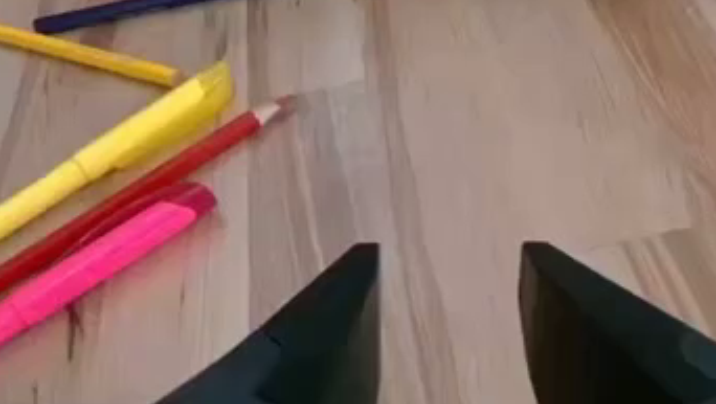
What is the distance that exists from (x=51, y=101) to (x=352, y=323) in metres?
0.230

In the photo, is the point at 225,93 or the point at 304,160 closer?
the point at 304,160

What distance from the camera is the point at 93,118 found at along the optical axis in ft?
0.840

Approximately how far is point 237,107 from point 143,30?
0.234ft

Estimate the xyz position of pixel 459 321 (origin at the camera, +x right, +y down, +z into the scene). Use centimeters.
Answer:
(2.7, 3.1, 18.2)

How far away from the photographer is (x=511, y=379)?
0.558 ft

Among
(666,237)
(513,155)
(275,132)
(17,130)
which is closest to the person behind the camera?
(666,237)

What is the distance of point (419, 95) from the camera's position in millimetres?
234

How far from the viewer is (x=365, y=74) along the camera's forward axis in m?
0.245

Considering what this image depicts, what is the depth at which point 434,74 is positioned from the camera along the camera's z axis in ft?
0.784

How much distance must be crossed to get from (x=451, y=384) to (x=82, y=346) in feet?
0.341

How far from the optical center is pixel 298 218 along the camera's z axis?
21.1 cm

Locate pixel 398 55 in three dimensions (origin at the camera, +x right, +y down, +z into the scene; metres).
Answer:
(0.015, -0.055, 0.248)

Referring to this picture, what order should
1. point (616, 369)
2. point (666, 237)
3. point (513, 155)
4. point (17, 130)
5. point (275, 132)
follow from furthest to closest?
point (17, 130) > point (275, 132) > point (513, 155) > point (666, 237) > point (616, 369)

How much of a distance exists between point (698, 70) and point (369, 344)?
0.609 ft

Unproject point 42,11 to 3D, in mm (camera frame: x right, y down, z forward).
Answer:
(-143, -87, 308)

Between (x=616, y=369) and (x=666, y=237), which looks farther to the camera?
(x=666, y=237)

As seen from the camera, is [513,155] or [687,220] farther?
[513,155]

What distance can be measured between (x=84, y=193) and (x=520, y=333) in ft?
0.494

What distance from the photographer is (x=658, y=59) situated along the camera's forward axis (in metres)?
0.225

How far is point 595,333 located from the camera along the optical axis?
2.96 inches

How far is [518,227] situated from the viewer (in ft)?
0.642

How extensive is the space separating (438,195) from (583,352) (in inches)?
5.09
